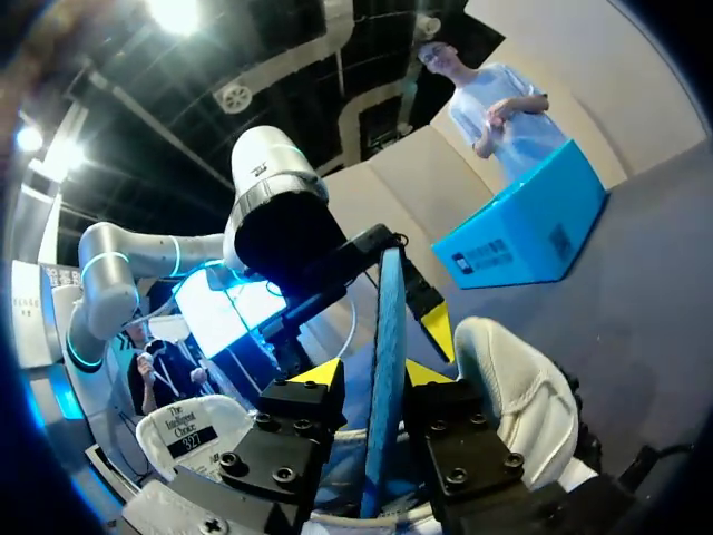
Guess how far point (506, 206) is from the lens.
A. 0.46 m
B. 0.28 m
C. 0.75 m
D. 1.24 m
B. 0.28 m

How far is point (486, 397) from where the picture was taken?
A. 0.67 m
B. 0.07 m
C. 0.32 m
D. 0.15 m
B. 0.07 m

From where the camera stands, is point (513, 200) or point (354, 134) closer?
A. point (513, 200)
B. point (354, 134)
A. point (513, 200)

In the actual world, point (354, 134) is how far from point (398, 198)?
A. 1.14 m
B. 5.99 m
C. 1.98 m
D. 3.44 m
D. 3.44 m

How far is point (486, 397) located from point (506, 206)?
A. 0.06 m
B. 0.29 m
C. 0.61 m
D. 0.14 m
B. 0.29 m

